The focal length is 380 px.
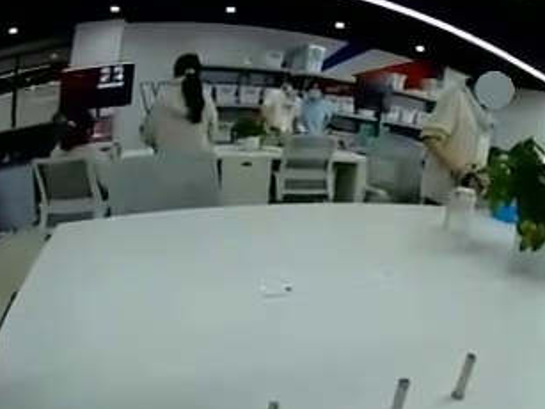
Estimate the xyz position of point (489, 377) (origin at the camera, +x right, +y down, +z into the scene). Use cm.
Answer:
(27.3, 21.2, 38.0)

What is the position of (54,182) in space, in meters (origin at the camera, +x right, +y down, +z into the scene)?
(-1.424, -0.241, 2.167)

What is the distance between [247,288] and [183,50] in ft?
18.316

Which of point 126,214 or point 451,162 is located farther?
point 451,162

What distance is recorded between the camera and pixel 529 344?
45.8cm

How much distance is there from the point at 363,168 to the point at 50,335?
2971mm

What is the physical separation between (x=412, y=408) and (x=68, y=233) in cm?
94.1

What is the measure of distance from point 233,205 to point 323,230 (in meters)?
2.200

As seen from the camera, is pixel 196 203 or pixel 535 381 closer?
pixel 535 381

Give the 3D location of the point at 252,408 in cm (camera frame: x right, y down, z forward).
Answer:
(-2.7, 20.2, 34.2)

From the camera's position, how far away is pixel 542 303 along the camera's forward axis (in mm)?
607

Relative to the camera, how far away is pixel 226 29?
5.433 meters

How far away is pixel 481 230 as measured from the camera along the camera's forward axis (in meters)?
1.167

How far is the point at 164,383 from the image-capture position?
378 mm

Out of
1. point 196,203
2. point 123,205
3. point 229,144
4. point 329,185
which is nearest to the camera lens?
point 123,205

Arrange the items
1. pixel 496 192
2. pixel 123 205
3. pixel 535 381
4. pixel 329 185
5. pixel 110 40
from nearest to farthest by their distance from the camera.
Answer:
pixel 535 381 < pixel 496 192 < pixel 123 205 < pixel 329 185 < pixel 110 40

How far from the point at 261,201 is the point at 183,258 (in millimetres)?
2424

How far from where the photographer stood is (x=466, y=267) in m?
0.780

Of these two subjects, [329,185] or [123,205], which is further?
[329,185]

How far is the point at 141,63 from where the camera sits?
5.307m

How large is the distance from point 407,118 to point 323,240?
544.6cm

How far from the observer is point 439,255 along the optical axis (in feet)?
2.810

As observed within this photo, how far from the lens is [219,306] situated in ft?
1.830
